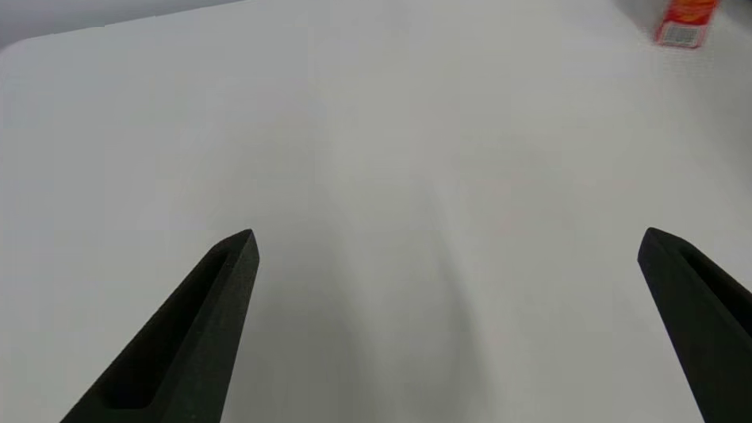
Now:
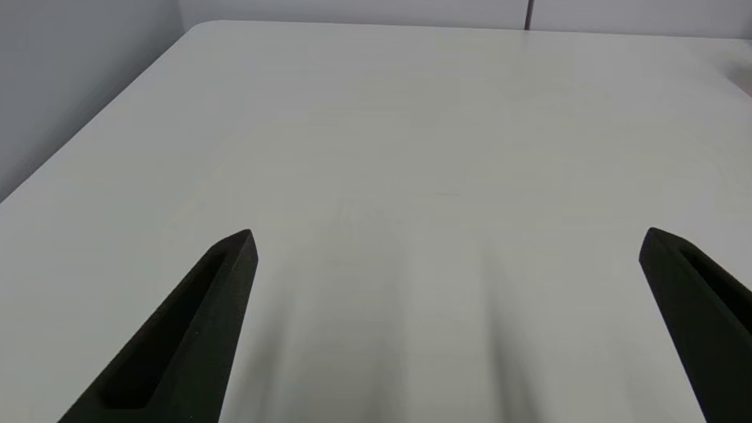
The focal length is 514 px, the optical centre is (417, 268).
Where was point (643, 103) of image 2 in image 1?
[533, 73]
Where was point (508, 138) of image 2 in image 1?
[395, 170]
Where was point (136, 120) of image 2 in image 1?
out of view
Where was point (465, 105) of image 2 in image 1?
[341, 126]
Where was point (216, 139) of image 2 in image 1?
[71, 257]
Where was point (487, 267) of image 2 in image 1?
[400, 379]
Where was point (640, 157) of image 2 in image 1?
[538, 163]
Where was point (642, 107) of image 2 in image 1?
[532, 80]
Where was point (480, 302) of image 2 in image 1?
out of view
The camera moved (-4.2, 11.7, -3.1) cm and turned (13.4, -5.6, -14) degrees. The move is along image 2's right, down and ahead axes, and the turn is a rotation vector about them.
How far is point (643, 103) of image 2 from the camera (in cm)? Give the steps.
Same point in image 1: (533, 73)
Lens distortion: small
Without the rotation = (533, 73) rotated by (-13.4, 5.6, 14) degrees = (608, 235)
Shift in y = 235 - 103 = 132 px
Pixels from centre = 235 - 268 = -33 px
Depth = (focal length * move down - pixels from centre * move ahead) / shift = (514 * 11.7 - (-33) * (-3.1)) / 132 = (6013.8 - 102.3) / 132 = 5911.5 / 132 = 44.8 cm
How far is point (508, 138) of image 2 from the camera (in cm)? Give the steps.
Same point in image 1: (395, 170)
Lens distortion: small
Without the rotation = (395, 170) rotated by (-13.4, 5.6, 14) degrees = (454, 294)
Shift in y = 294 - 138 = 156 px
Pixels from centre = 294 - 268 = 26 px
Depth = (focal length * move down - pixels from centre * move ahead) / shift = (514 * 11.7 - 26 * (-3.1)) / 156 = (6013.8 - (-80.6)) / 156 = 6094.4 / 156 = 39.1 cm
